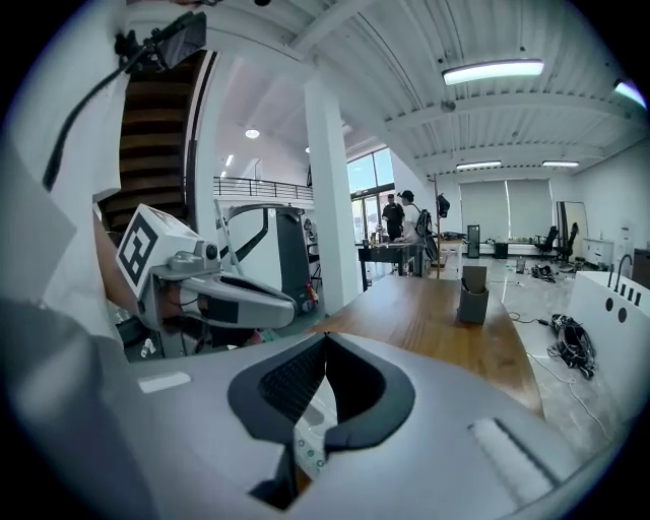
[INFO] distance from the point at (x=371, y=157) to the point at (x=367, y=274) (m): 6.33
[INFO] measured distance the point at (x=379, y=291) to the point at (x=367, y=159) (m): 7.08
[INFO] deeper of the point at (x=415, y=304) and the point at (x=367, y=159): point at (x=367, y=159)
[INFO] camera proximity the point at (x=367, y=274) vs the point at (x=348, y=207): point at (x=348, y=207)
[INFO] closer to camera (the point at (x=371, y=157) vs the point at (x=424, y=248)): point at (x=424, y=248)
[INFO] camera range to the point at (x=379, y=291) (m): 0.71
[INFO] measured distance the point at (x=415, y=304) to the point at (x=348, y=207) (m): 0.89
